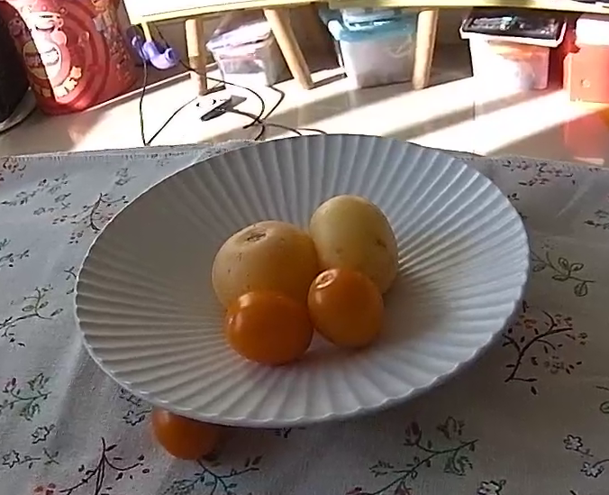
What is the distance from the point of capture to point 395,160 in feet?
1.226

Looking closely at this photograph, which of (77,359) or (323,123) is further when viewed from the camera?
(323,123)

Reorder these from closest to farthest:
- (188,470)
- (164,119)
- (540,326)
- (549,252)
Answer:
(188,470)
(540,326)
(549,252)
(164,119)

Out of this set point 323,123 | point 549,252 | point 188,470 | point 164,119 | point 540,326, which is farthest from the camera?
point 164,119

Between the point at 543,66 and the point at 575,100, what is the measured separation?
85mm

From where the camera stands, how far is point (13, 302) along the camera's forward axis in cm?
36.8

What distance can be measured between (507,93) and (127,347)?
110.1 centimetres

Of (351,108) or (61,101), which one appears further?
(61,101)

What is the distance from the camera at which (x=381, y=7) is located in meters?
1.189

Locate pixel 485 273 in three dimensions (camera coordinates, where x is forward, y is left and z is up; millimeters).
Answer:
(291, -80, -10)

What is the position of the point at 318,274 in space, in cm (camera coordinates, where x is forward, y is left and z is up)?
(30.3, -0.6, -1.2)

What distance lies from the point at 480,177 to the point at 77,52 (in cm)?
125.5

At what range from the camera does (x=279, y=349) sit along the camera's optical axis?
276mm

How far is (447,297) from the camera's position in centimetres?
29.4

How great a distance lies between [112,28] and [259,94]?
39.3 cm

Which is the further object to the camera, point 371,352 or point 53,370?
point 53,370

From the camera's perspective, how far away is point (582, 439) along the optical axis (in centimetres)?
24.9

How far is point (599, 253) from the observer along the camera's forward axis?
0.339 m

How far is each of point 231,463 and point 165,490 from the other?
1.18 inches

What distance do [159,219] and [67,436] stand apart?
0.130 meters

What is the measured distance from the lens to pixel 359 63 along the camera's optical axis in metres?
1.284

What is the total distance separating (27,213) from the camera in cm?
44.7

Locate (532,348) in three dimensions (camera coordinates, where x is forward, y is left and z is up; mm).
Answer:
(290, -104, -42)
